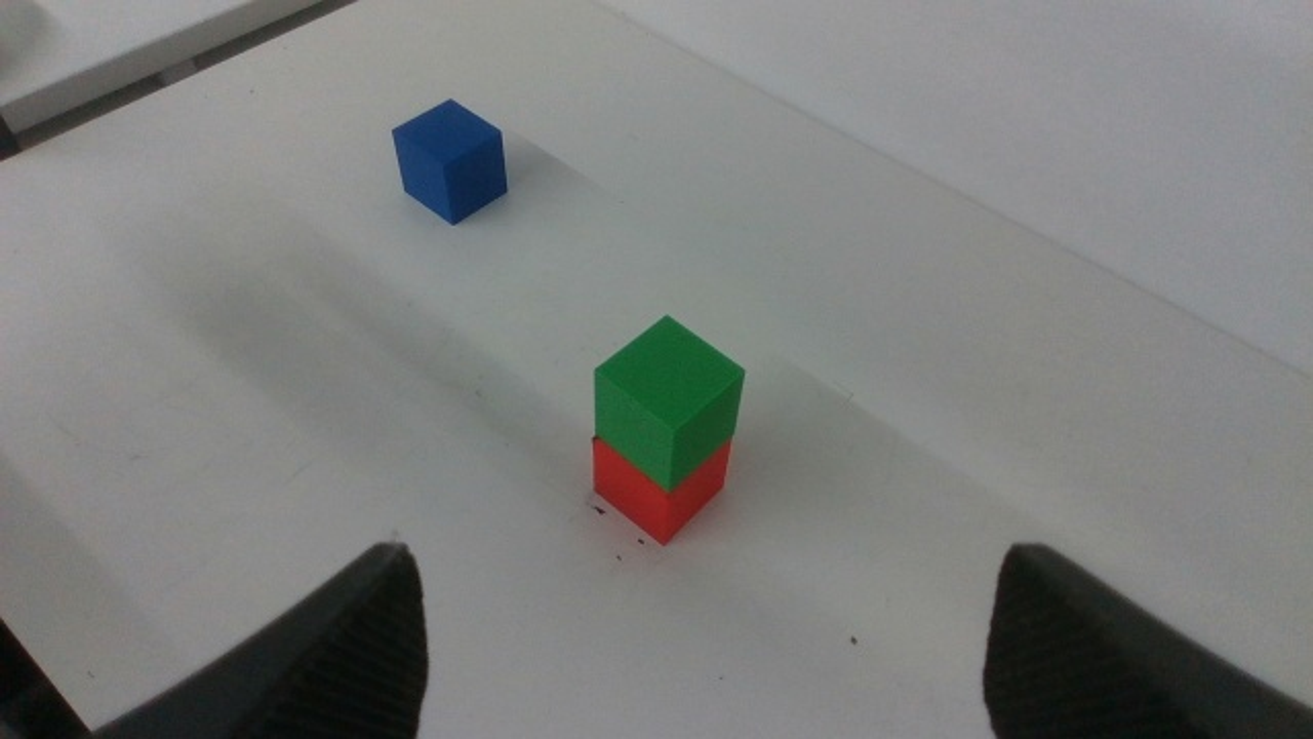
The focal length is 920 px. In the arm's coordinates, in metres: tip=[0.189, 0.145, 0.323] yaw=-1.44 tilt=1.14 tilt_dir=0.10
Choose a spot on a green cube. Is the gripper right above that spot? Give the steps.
Green cube: at (667, 397)
Where the gripper would land: below the image
Error right in the image ≈ 0.011 m
Error up in the image ≈ 0.221 m
Image right, in the arm's axes = (cos(yaw), sin(yaw)) = (cos(-1.44), sin(-1.44)) = (0.130, -0.991)
Image up, in the arm's axes = (-sin(yaw), cos(yaw)) = (0.991, 0.130)
Move = error right × image right + error up × image up = 0.011 × (0.130, -0.991) + 0.221 × (0.991, 0.130) = (0.220, 0.018) m
New position = tip + move = (0.189, 0.145) + (0.220, 0.018) = (0.409, 0.163) m
Length of the move = √(0.220² + 0.018²) = 0.221 m
Lined up (within 0.02 m)? 0.221 ≥ 0.02, so no
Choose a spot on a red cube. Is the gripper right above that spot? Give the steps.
Red cube: at (661, 495)
Where the gripper would land: below the image
Error right in the image ≈ 0.013 m
Error up in the image ≈ 0.215 m
Image right, in the arm's axes = (cos(yaw), sin(yaw)) = (cos(-1.44), sin(-1.44)) = (0.130, -0.991)
Image up, in the arm's axes = (-sin(yaw), cos(yaw)) = (0.991, 0.130)
Move = error right × image right + error up × image up = 0.013 × (0.130, -0.991) + 0.215 × (0.991, 0.130) = (0.215, 0.015) m
New position = tip + move = (0.189, 0.145) + (0.215, 0.015) = (0.404, 0.160) m
Length of the move = √(0.215² + 0.015²) = 0.216 m
Lined up (within 0.02 m)? 0.216 ≥ 0.02, so no
